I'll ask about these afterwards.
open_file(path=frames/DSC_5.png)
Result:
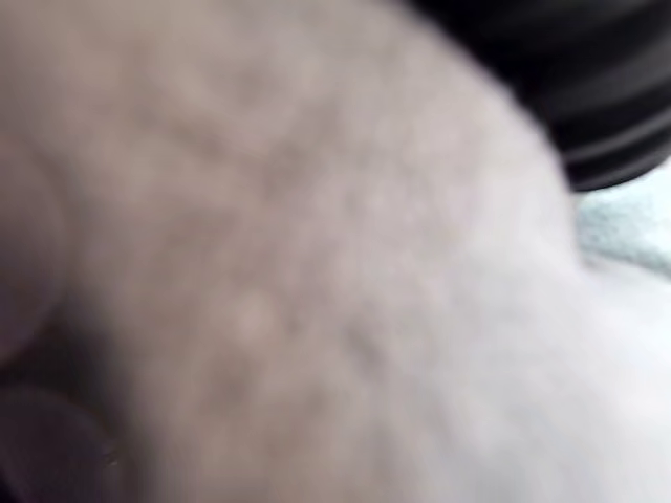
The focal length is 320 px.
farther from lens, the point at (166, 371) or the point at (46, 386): The point at (46, 386)
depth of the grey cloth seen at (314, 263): 2.4 inches
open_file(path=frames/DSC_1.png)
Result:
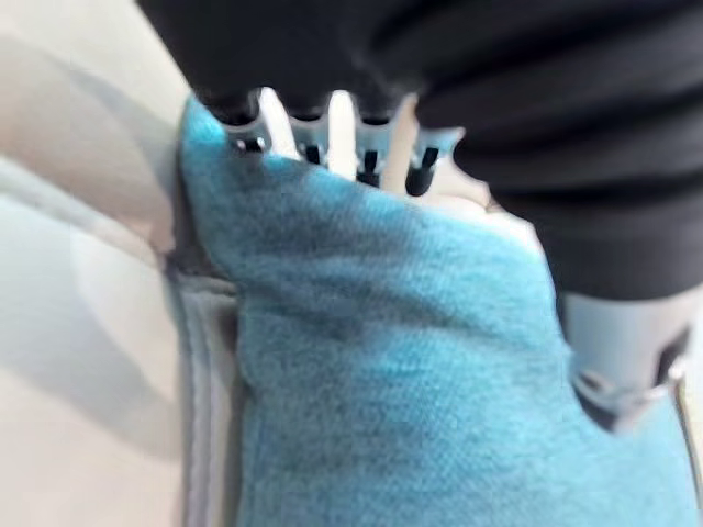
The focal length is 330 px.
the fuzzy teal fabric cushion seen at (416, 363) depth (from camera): 3.8 inches
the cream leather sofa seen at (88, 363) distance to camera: 3.4 inches
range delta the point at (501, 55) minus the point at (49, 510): -1.1 inches
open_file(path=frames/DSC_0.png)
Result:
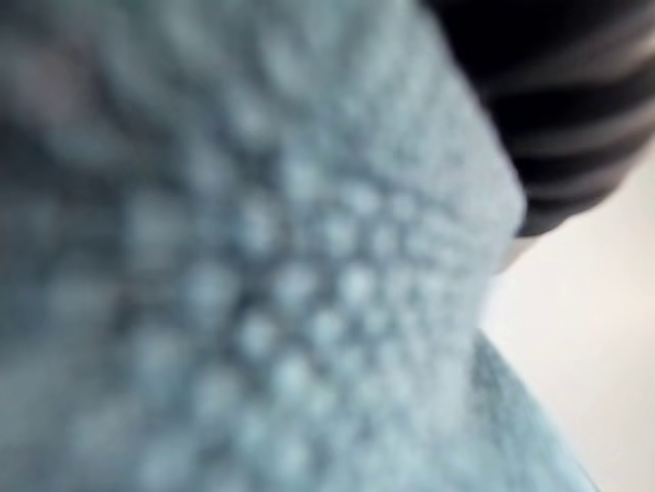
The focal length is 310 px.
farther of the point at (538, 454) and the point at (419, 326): The point at (538, 454)
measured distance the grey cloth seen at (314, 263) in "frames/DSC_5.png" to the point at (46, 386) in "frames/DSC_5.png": 3.5 inches
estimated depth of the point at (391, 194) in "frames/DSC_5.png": 2.8 inches
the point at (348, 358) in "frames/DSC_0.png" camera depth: 2.2 inches
